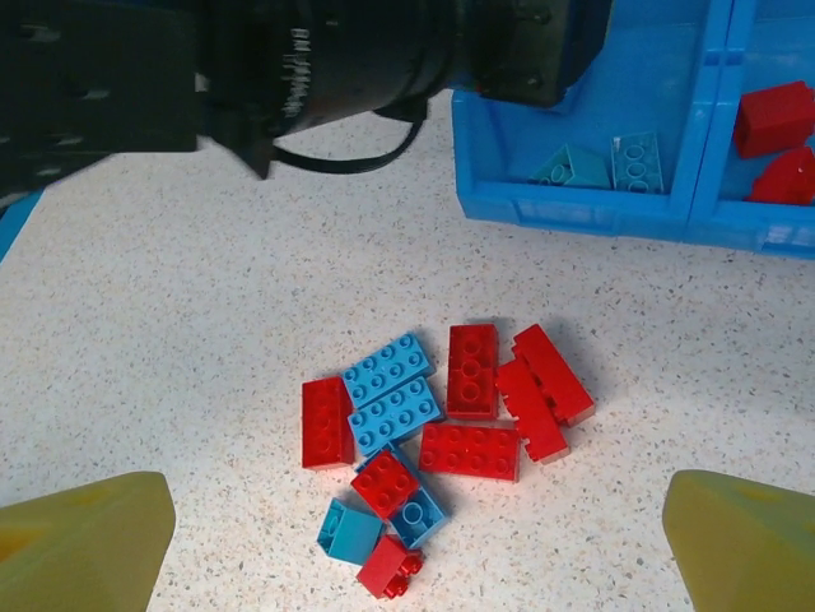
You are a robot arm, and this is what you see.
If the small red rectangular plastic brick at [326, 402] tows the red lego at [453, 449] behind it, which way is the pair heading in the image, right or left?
Left.

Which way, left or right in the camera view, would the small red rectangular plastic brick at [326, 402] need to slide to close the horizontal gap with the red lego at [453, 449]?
Right.

